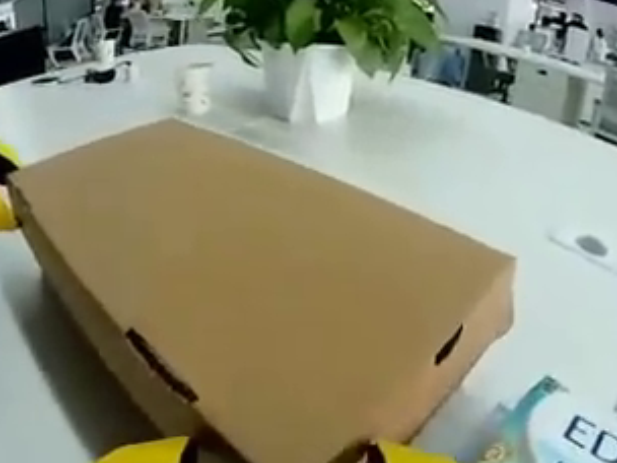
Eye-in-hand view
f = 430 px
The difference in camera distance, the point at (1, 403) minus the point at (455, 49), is -388 cm.
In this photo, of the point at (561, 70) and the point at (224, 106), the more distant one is the point at (561, 70).
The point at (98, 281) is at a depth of 15 cm.
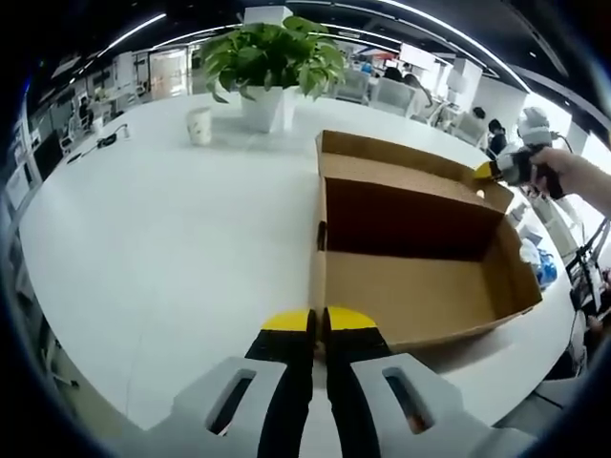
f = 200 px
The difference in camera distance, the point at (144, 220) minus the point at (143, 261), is 4 cm.
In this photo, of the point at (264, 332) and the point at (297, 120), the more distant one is the point at (297, 120).
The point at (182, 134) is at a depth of 45 cm.
